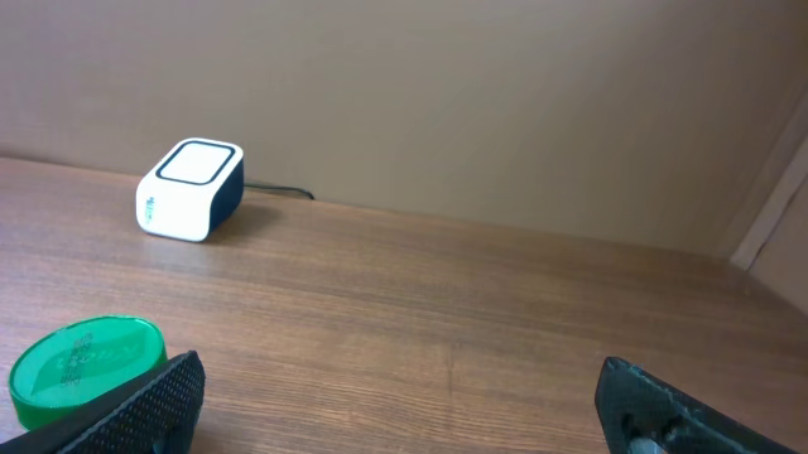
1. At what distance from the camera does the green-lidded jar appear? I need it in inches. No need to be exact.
Maybe 8 inches.
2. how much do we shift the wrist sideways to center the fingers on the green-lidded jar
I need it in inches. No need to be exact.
Approximately 6 inches to the left.
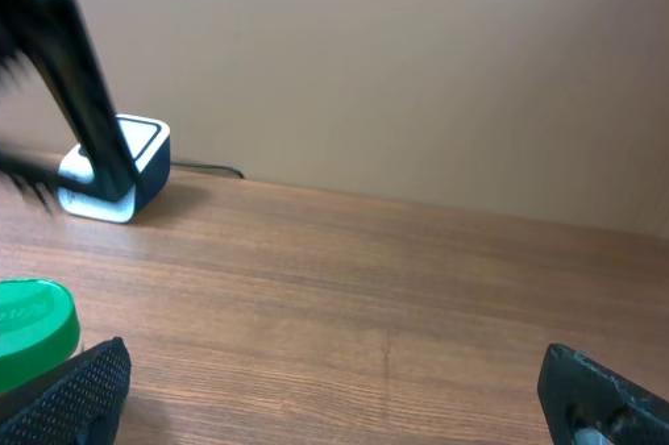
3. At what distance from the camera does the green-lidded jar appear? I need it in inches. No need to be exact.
Maybe 8 inches.
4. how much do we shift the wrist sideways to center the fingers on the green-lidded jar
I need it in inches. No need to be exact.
Approximately 7 inches to the left.
